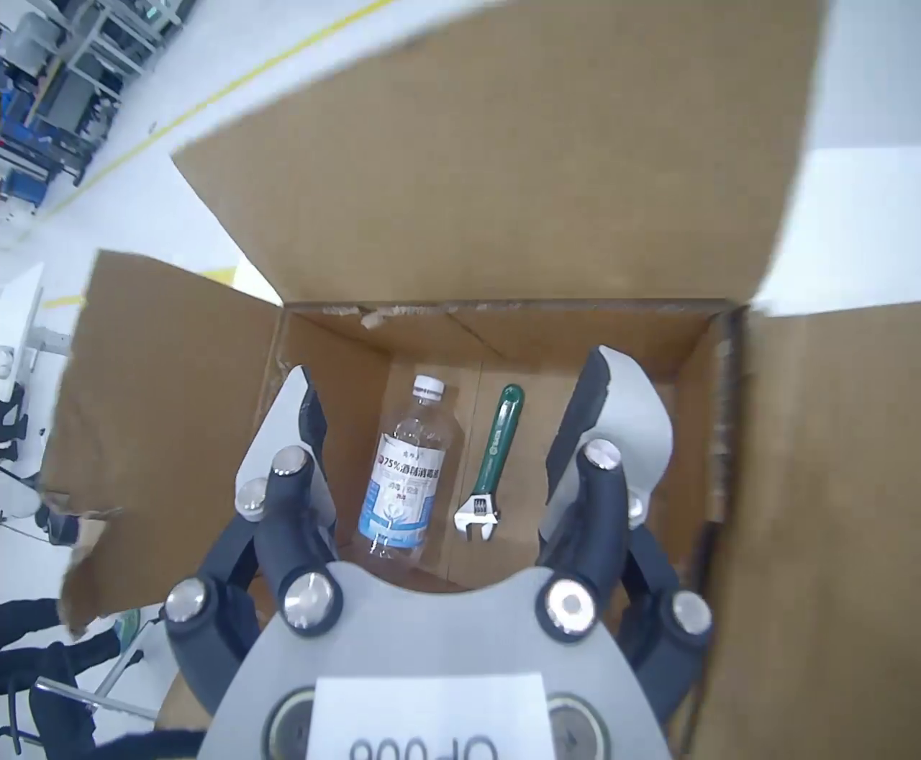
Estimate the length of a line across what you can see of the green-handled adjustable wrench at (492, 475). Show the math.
Real span ≈ 14.9 cm
Opposite edges: (468, 538), (524, 395)
Span in pixels = √((524 - 468)² + (538 - 395)²) = 154 px
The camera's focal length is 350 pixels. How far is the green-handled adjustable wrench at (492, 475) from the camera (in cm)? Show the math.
Depth = focal length × real span / span in pixels = 350 × 14.9 / 154 = 33.9 cm
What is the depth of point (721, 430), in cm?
13.6
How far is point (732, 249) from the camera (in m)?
0.126
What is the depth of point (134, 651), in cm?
144.5
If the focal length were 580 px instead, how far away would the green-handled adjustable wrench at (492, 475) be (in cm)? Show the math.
Depth = focal length × real span / span in pixels = 580 × 14.9 / 154 = 56.1 cm
